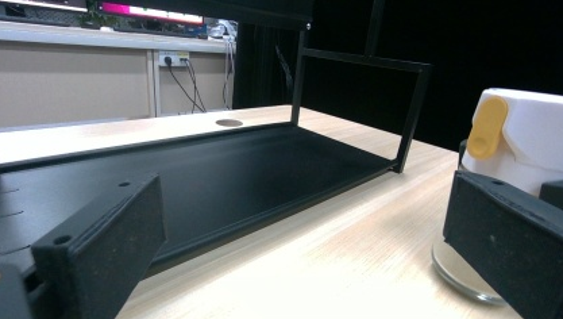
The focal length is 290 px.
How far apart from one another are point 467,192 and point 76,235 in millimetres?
98

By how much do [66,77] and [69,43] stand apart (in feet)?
0.485

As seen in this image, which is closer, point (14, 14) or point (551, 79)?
point (551, 79)

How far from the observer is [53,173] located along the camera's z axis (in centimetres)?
29.2

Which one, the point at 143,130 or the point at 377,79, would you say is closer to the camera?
the point at 143,130

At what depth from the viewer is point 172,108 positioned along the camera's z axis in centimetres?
169.0

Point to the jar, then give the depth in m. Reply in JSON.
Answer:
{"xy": [527, 139], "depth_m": 0.155}

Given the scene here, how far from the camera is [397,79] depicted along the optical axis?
1.174 m

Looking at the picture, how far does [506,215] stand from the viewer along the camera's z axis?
0.070 metres

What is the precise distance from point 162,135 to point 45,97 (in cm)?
120.9

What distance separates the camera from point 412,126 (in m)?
0.373

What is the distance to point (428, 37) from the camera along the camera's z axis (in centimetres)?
107.5

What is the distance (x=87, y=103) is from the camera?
139.5 centimetres

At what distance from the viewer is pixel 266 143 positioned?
441mm

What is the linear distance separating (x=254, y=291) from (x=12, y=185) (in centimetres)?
24.5

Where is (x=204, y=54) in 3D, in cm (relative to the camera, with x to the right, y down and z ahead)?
(-45.4, -61.8, 172.7)

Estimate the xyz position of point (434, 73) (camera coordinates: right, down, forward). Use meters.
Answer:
(0.564, -0.317, 1.080)

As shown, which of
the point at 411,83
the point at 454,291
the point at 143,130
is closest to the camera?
the point at 454,291
